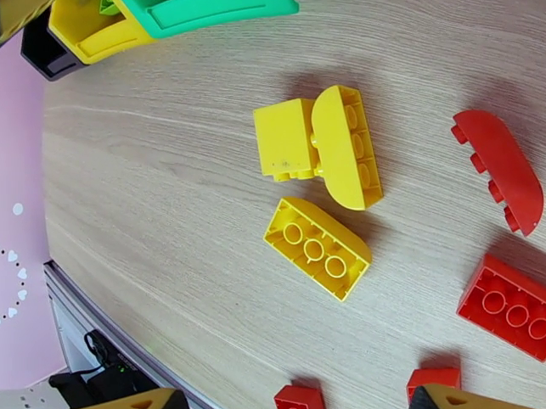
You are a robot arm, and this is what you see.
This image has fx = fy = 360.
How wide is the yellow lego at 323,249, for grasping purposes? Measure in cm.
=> 3.5 centimetres
